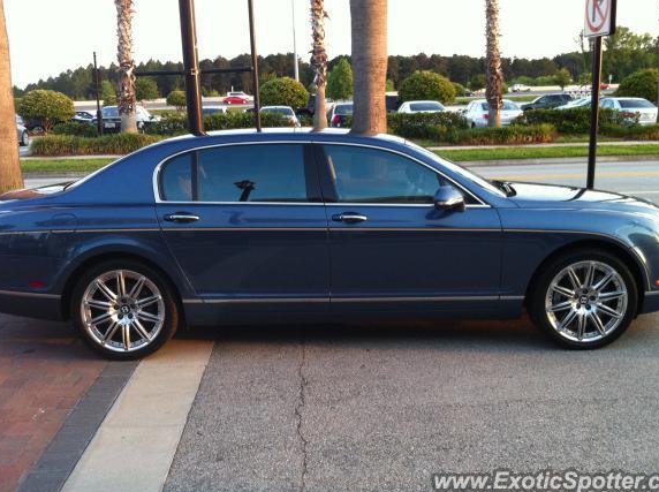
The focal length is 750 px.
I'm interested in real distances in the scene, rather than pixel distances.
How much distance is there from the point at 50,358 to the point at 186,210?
1.48 m

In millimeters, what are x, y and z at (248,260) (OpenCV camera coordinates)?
(-566, 104, 5262)

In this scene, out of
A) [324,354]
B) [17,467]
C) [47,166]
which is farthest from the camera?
[47,166]

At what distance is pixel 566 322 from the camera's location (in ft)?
17.4

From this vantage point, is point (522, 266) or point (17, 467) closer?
point (17, 467)

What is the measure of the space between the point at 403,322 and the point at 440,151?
17.4 m

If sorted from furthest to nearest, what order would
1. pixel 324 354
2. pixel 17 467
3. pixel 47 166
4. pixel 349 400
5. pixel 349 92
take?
pixel 349 92
pixel 47 166
pixel 324 354
pixel 349 400
pixel 17 467

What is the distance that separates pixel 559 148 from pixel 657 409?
748 inches

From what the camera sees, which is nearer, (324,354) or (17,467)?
(17,467)

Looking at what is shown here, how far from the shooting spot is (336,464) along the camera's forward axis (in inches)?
149

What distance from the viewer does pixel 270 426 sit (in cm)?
424

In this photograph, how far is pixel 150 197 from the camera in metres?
5.32

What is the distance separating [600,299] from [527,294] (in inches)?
20.2

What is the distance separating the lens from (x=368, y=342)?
18.4 ft

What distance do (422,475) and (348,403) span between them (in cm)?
94

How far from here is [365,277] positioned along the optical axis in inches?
207

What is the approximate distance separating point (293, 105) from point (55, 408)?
35708 millimetres

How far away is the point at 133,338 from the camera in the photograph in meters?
5.40

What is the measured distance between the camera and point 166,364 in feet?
17.3

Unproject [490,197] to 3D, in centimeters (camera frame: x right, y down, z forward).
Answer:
(114, -34, 530)

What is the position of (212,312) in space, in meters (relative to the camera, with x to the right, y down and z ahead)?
(-0.83, 0.47, 5.35)

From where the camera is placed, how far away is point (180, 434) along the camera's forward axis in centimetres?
418

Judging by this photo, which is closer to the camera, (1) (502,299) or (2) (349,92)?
(1) (502,299)
